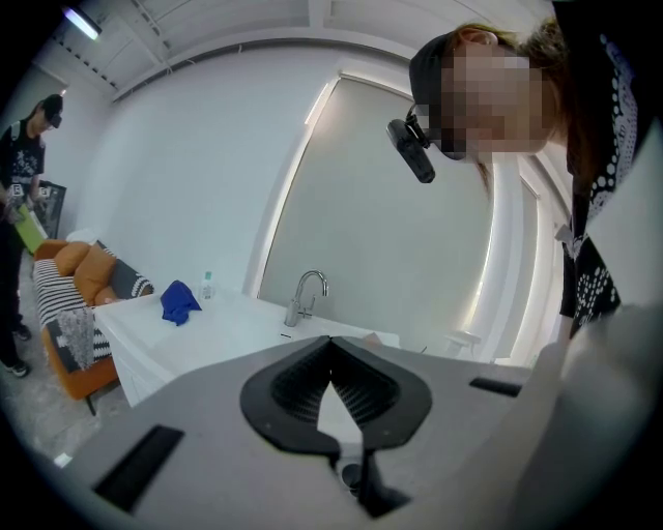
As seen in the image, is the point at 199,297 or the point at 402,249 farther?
the point at 402,249

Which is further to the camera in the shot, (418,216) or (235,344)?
(418,216)

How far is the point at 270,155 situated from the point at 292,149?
0.125m

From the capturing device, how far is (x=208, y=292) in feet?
1.886

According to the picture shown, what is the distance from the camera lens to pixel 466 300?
0.950 m

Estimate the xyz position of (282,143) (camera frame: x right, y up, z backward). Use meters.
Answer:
(-0.239, 0.609, -0.665)

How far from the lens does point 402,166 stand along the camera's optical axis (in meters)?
0.867

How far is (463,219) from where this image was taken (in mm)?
912

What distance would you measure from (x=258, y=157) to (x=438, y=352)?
172.6 cm

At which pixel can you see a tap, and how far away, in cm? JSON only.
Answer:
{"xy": [292, 313], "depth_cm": 61.1}

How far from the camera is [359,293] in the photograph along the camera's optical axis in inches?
34.84

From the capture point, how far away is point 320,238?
0.862 meters

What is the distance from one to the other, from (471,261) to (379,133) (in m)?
1.137

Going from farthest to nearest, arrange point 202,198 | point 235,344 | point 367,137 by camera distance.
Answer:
1. point 367,137
2. point 202,198
3. point 235,344

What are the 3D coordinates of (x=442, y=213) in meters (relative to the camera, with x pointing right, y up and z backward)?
(0.767, 0.332, -0.898)

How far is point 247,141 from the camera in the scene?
0.654 meters

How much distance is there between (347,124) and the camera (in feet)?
2.760

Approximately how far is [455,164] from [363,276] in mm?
1141
